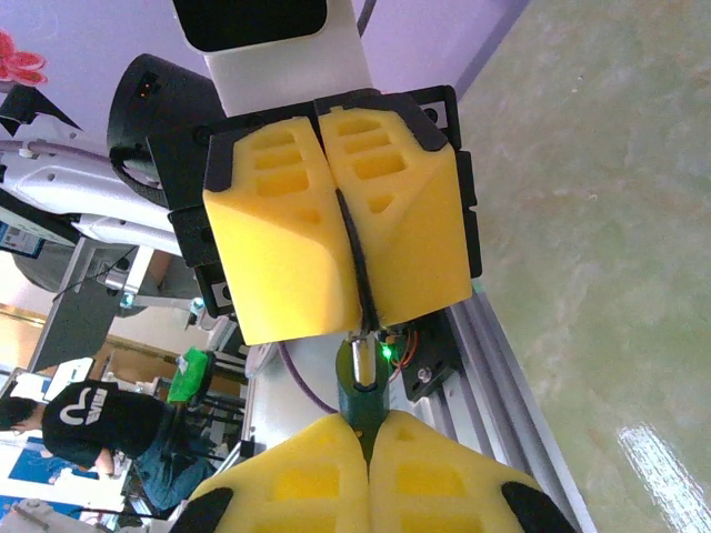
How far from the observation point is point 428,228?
0.077 m

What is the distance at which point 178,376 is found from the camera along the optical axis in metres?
2.508

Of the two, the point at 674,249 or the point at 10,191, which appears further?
the point at 10,191

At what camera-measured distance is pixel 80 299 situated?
86.6 centimetres

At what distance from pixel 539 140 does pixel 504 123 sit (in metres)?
0.070

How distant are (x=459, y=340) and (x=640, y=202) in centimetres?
18.0

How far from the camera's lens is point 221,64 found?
12.5cm

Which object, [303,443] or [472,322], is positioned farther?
[472,322]

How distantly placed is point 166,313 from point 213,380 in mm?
830

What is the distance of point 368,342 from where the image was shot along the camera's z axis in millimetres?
82

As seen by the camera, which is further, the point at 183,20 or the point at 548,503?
the point at 183,20

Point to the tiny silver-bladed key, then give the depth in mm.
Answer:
(361, 383), 86 mm

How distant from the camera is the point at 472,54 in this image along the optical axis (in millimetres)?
612

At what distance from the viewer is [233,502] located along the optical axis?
6.4 centimetres

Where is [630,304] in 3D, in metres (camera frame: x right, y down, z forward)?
(0.164, 0.023, 0.259)

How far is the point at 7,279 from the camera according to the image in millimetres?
3137

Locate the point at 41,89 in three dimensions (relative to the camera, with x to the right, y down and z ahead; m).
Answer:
(-0.442, -0.248, 0.597)

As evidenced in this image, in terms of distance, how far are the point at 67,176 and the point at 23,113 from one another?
6.5cm
